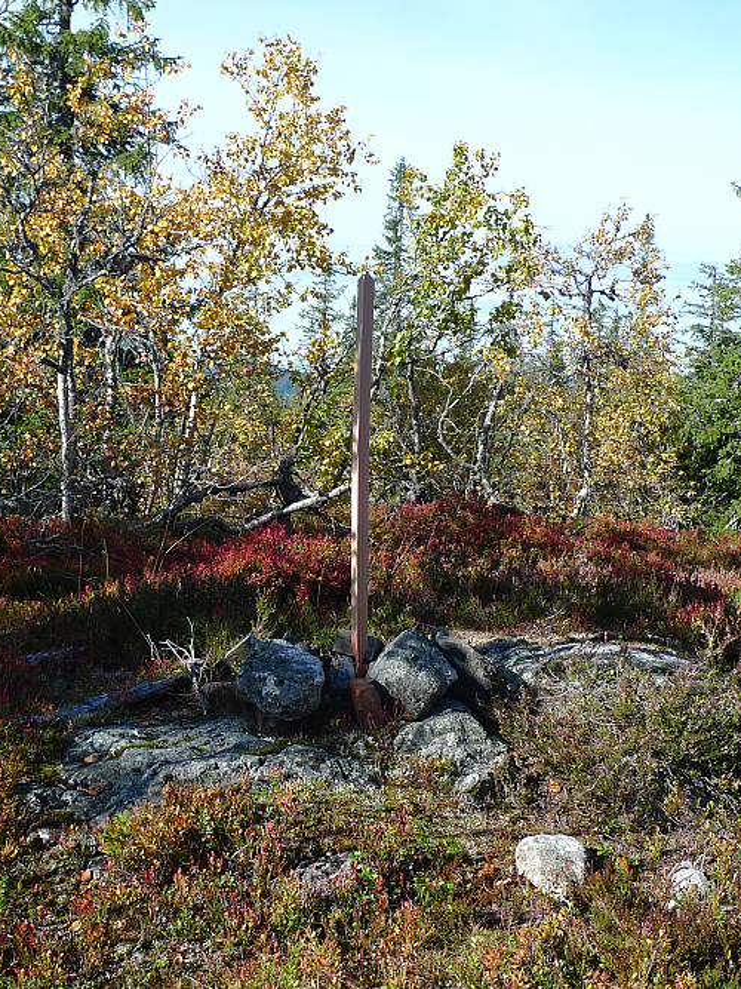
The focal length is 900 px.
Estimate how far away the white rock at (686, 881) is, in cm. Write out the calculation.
Opposite edges: (689, 861), (670, 907)
True size ≈ 26.7 cm
Size in the image = √((689 − 670)² + (907 − 861)²) = 50 px
Depth = focal length × true size ÷ size in the image = 900 × 26.7 ÷ 50 = 480.6 cm
